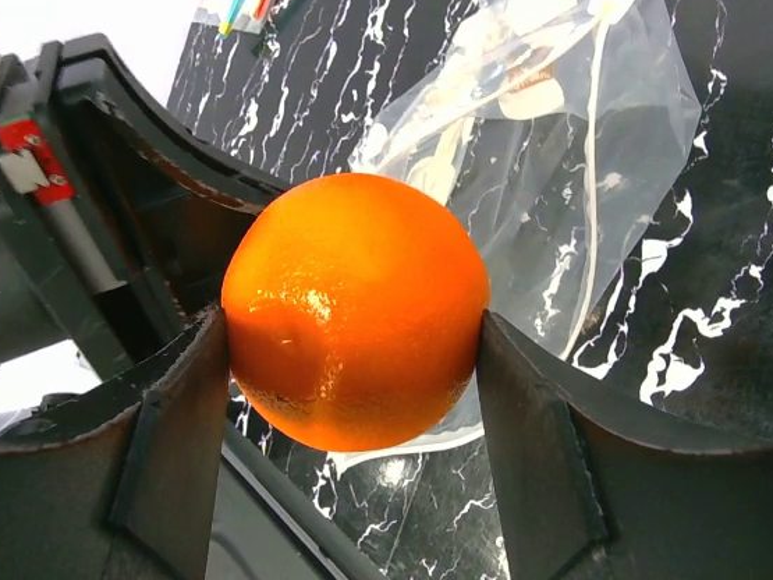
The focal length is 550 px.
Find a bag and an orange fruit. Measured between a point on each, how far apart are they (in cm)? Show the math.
Bag: pixel (548, 130), depth ~ 34.1 cm
Orange fruit: pixel (355, 283), depth ~ 12.2 cm
Gap in the image plane ~ 14.4 cm
Depth gap = 34.1 - 12.2 = 21.9 cm
Total distance = sqrt(gap in the image plane**2 + depth gap**2) = sqrt(14.4**2 + 21.9**2) = 26.2 cm
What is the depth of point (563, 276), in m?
0.317
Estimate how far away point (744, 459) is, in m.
0.044
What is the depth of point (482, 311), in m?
0.138
